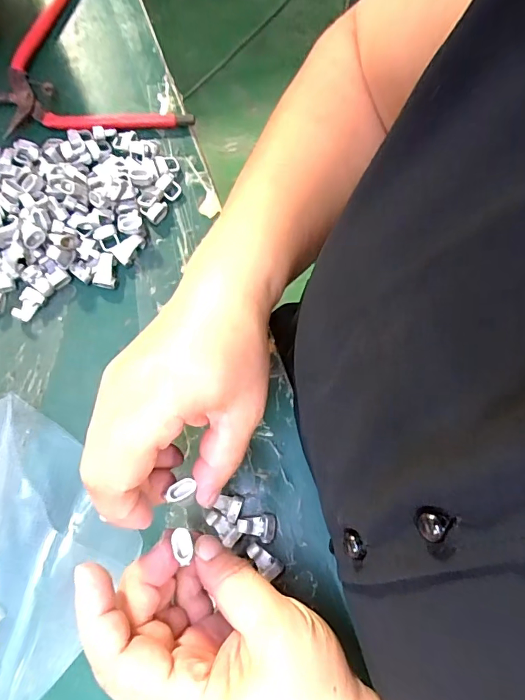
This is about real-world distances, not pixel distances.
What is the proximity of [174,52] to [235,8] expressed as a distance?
0.657 ft

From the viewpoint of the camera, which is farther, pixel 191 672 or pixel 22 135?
pixel 22 135

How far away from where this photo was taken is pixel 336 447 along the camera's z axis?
0.174 metres

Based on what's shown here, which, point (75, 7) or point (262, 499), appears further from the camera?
point (75, 7)

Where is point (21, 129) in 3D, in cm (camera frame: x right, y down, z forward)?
(-17.0, -15.4, 33.1)

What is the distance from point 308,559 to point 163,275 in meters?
0.208

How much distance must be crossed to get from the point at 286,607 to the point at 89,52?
0.403 m

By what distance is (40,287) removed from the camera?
11.79 inches

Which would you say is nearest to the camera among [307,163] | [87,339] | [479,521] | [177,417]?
[479,521]

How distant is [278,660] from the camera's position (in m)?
0.163

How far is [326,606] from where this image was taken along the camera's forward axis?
0.247 m

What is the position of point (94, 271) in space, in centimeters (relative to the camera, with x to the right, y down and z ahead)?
(-11.2, -5.1, 30.3)

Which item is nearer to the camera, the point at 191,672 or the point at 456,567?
the point at 456,567

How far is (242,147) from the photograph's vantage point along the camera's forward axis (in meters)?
1.199

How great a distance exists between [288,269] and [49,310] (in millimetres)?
173

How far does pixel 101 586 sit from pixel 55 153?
283 millimetres

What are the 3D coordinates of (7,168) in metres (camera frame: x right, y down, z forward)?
(-0.177, -0.125, 0.324)

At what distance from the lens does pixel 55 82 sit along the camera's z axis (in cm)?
34.7

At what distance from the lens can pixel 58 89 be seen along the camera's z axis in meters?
0.347

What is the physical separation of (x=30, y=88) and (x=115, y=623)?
36.3cm

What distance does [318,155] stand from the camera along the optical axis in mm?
253

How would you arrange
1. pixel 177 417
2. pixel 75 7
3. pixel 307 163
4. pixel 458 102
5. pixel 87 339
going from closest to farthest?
1. pixel 458 102
2. pixel 177 417
3. pixel 307 163
4. pixel 87 339
5. pixel 75 7

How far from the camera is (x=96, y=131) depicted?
12.87 inches
